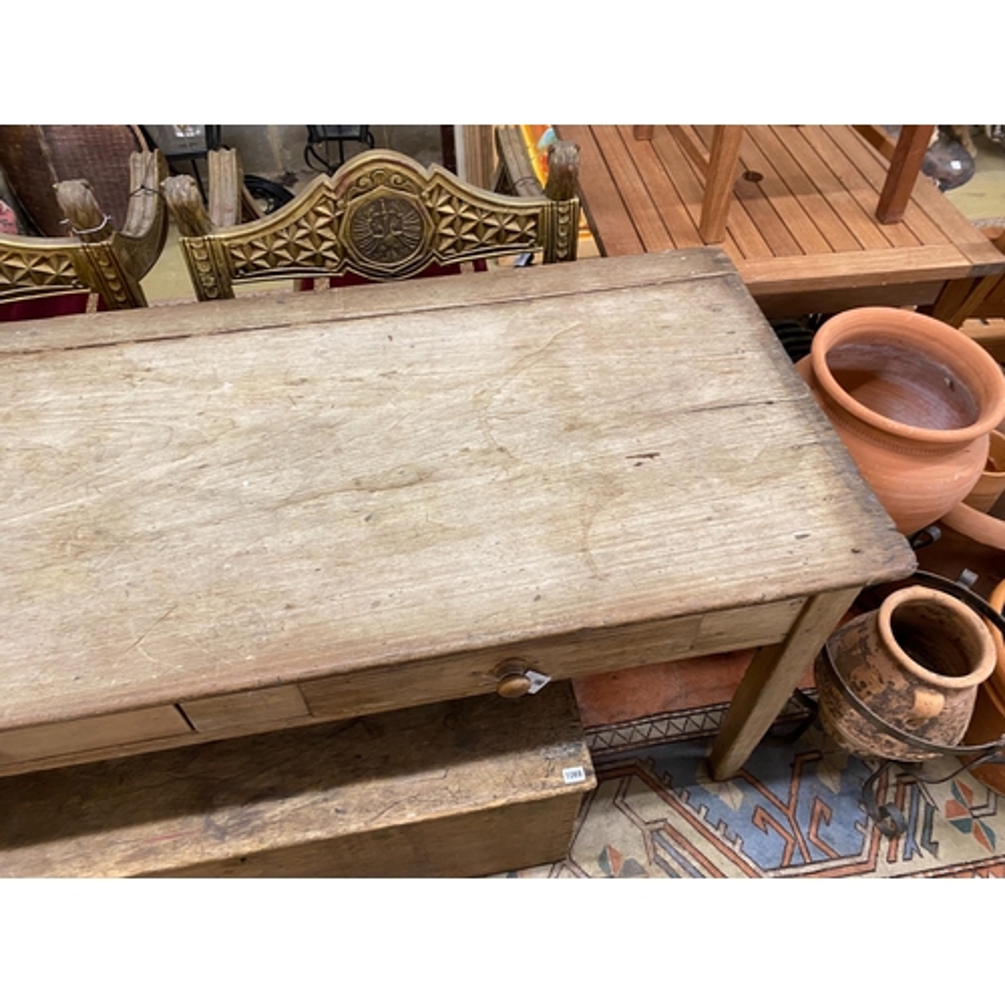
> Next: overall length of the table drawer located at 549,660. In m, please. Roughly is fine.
That's around 0.59 metres.
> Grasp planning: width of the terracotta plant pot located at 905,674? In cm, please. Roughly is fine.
Somewhere near 28 centimetres.
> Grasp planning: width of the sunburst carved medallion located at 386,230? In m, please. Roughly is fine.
I'd estimate 0.12 metres.
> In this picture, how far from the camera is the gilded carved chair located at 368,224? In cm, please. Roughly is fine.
144 centimetres, roughly.
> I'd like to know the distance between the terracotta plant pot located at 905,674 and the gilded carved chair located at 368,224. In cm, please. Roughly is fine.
The distance is about 102 centimetres.
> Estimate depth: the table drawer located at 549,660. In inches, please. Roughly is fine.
Estimated at 47 inches.
